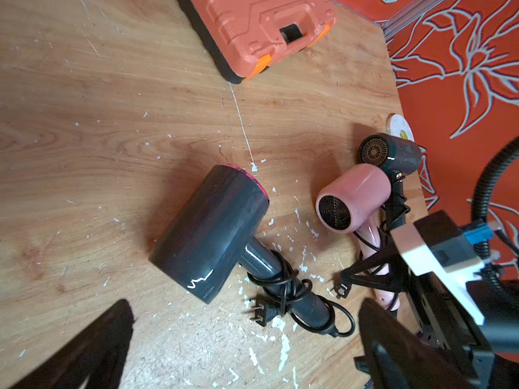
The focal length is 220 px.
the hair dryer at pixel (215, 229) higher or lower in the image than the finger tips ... Higher.
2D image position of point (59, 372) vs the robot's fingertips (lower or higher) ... Lower.
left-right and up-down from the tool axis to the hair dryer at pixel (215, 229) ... 25 millimetres left, 35 millimetres down.
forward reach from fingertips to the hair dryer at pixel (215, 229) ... 98 millimetres.
